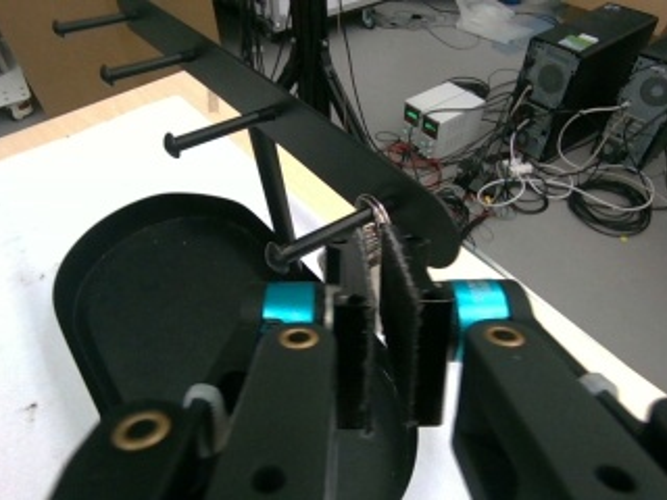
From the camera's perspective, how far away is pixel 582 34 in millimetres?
1308

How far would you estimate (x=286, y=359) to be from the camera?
0.213ft

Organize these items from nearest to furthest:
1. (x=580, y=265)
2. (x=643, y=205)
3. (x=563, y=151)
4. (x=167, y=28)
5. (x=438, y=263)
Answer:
(x=438, y=263)
(x=167, y=28)
(x=580, y=265)
(x=643, y=205)
(x=563, y=151)

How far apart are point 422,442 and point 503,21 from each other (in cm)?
249.4

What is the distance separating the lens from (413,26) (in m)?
2.282

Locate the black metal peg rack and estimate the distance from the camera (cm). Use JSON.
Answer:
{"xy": [301, 119], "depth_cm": 15.4}

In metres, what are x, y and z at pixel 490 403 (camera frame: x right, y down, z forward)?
(0.021, 0.020, 0.061)

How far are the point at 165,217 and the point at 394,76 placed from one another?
1.768m

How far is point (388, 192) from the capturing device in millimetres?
122

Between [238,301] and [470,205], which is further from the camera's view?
[470,205]

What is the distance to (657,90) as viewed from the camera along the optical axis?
1276 millimetres

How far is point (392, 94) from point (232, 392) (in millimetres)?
1905

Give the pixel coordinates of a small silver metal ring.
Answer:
(378, 213)

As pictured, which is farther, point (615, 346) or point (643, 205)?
point (643, 205)

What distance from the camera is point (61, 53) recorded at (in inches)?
59.72

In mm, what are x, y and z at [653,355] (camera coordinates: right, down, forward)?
(712, 234, 1016)

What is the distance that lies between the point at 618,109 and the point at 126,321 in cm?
150.7

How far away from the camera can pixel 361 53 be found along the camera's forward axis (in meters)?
2.105

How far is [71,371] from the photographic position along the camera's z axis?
0.981 feet
